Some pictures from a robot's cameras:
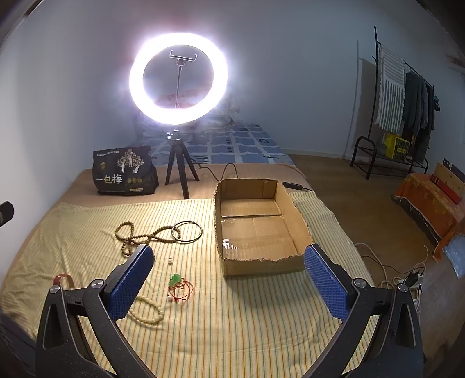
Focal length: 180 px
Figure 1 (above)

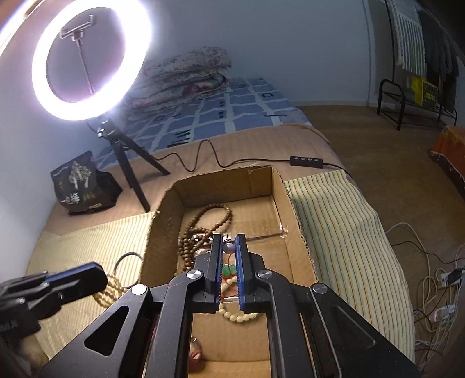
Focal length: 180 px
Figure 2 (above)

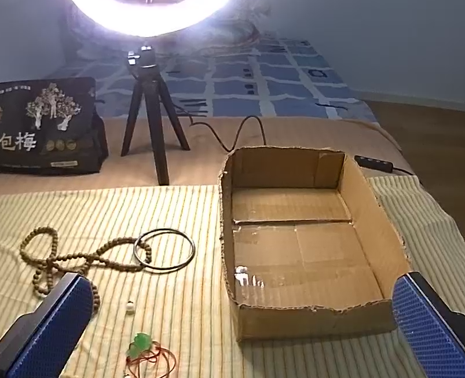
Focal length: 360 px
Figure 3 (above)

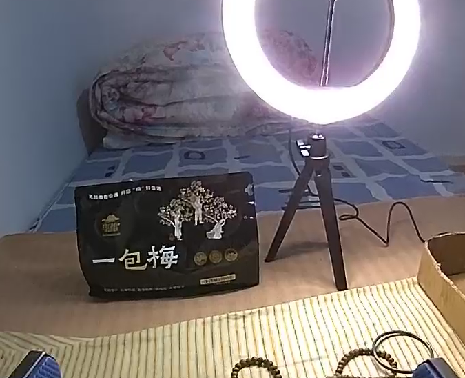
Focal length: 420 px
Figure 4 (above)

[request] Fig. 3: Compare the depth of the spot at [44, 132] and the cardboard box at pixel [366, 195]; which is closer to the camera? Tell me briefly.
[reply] The cardboard box at pixel [366, 195], it seems.
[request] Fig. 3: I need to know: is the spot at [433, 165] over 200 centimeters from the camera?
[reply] no
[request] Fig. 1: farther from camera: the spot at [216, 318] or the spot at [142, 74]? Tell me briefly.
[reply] My answer is the spot at [142, 74].
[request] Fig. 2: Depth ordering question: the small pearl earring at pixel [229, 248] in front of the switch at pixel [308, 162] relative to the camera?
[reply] yes
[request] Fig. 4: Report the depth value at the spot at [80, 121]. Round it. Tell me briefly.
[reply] About 125 centimeters from the camera.
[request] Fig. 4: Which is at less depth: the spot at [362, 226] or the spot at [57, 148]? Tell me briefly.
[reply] The spot at [362, 226] is closer to the camera.
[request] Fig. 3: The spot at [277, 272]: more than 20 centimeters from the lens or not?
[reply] yes
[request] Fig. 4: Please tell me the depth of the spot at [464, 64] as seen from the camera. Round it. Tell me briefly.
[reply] The depth is 177 centimeters.
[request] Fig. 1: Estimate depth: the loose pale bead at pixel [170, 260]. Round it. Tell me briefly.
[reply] Its depth is about 32 centimeters.
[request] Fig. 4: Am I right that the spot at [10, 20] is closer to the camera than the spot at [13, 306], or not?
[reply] no
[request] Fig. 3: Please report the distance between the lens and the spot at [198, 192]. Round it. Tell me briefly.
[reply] 50 centimeters, roughly.
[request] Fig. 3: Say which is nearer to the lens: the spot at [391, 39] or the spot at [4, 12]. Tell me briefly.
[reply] That would be the spot at [4, 12].
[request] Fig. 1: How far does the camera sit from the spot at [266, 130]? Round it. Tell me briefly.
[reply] Roughly 172 centimeters from the viewpoint.
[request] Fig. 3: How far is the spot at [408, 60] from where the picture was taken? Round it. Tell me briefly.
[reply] I'd estimate 168 centimeters.
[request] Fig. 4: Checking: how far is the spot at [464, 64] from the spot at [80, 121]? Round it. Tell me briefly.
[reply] approx 170 centimeters
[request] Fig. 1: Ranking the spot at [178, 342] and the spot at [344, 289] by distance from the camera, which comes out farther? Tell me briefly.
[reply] The spot at [178, 342] is further away.
